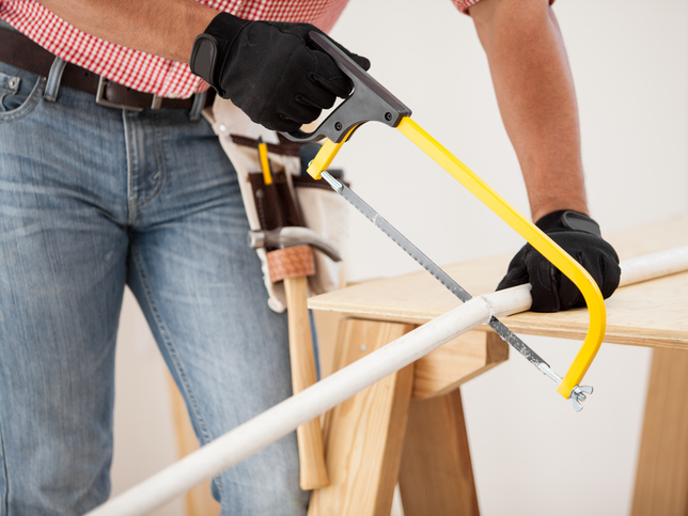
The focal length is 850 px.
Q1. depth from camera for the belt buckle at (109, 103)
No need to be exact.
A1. 101 centimetres

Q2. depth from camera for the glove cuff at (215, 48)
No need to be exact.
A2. 85 centimetres

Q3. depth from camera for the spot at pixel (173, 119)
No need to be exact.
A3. 107 centimetres

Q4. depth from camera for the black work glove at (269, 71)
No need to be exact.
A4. 84 centimetres

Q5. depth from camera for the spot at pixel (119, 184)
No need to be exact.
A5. 102 centimetres

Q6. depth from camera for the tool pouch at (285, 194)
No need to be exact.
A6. 115 centimetres

